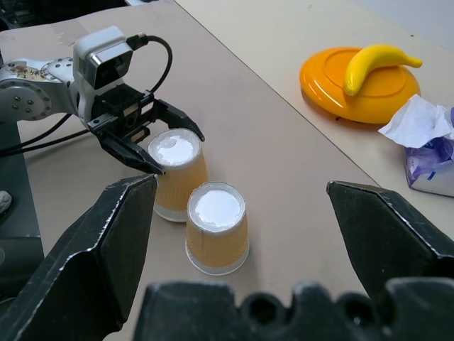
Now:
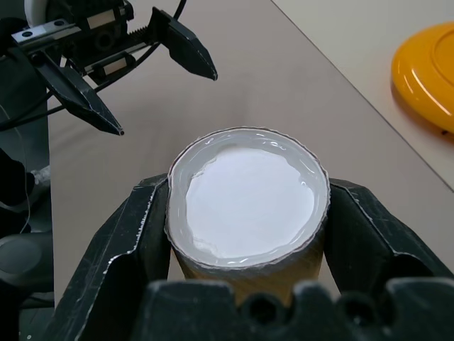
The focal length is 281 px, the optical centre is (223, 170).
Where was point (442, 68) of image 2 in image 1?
[331, 77]
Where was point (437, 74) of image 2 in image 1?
[328, 80]
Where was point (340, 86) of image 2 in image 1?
[266, 94]
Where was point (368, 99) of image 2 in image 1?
[287, 101]
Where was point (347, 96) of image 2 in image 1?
[272, 100]
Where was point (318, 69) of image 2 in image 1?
[249, 83]
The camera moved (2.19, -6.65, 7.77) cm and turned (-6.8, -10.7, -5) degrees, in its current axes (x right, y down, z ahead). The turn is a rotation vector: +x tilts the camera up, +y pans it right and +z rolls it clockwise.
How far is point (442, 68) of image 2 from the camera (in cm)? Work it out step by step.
In image 1: (331, 77)
Lens distortion: small
Without the rotation = (331, 77) rotated by (6.8, 10.7, 5) degrees = (415, 40)
Parallax in y = 40 - 68 = -28 px
Pixels from centre = 40 - 170 = -130 px
Depth = (focal length × move down - pixels from centre × move ahead) / parallax = (281 × (-6.65) - (-130) × 7.77) / (-28) = (-1868.65 - (-1010.1)) / (-28) = -858.55 / (-28) = 30.7 cm
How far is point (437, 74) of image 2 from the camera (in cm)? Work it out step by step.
In image 1: (328, 80)
Lens distortion: small
Without the rotation = (328, 80) rotated by (6.8, 10.7, 5) degrees = (411, 44)
Parallax in y = 44 - 74 = -30 px
Pixels from centre = 44 - 170 = -126 px
Depth = (focal length × move down - pixels from centre × move ahead) / parallax = (281 × (-6.65) - (-126) × 7.77) / (-30) = (-1868.65 - (-979.02)) / (-30) = -889.63 / (-30) = 29.7 cm
